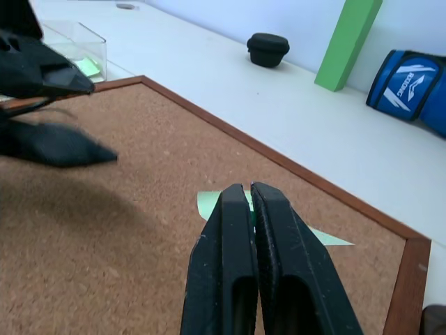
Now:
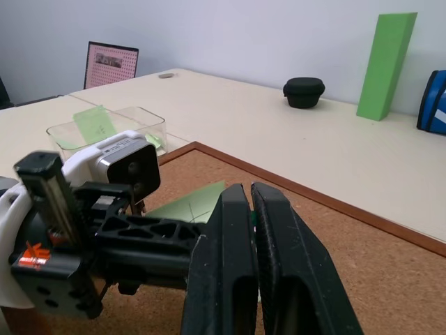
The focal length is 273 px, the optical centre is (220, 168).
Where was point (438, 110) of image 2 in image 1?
[388, 89]
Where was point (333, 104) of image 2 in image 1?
[293, 68]
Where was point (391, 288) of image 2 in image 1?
hidden
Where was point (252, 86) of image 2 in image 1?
[217, 36]
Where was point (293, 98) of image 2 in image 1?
[257, 54]
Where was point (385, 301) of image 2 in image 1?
hidden
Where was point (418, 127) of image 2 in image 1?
[367, 103]
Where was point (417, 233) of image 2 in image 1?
[347, 193]
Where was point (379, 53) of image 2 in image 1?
[347, 19]
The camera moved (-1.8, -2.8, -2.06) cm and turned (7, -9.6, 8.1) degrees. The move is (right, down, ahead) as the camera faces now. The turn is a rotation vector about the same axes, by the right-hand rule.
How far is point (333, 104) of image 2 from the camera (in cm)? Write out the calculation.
In image 1: (293, 68)
Lens distortion: small
With the camera's turn undone = (293, 68) rotated by (-7, 9.6, -8.1) degrees = (327, 87)
Shift in y = 87 − 104 = -17 px
Pixels from centre = 87 − 168 = -81 px
Depth = (focal length × move down − pixels from centre × move ahead) / shift = (273 × (-2.8) − (-81) × (-2.06)) / (-17) = (-764.4 − 166.86) / (-17) = -931.26 / (-17) = 54.8 cm
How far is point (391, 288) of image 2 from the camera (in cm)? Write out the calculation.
In image 1: hidden, so can't triangulate
Depth by eye ≈ 21.0 cm
